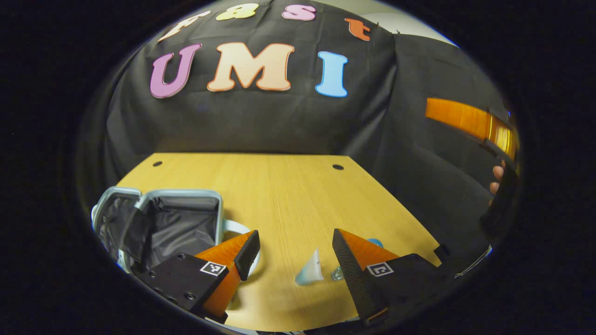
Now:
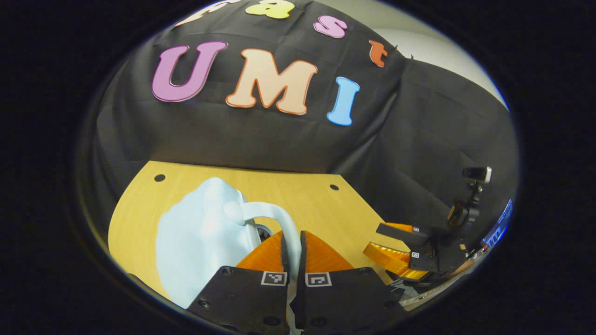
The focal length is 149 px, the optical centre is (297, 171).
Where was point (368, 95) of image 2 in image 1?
[360, 66]
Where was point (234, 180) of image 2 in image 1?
[224, 163]
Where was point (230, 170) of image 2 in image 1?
[222, 155]
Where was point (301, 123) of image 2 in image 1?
[288, 98]
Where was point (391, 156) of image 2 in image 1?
[406, 129]
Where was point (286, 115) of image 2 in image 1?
[269, 92]
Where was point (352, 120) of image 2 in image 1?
[347, 91]
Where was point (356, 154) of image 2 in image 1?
[364, 131]
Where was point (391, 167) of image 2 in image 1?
[408, 142]
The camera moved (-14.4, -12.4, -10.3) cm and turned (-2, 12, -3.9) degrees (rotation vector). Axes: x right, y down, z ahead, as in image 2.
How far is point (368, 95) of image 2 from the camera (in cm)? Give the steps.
In image 1: (360, 66)
Lens distortion: too large to triangulate
Estimated depth ≈ 64.0 cm
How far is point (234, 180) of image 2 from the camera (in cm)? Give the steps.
In image 1: (224, 163)
Lens distortion: too large to triangulate
Estimated depth ≈ 57.9 cm
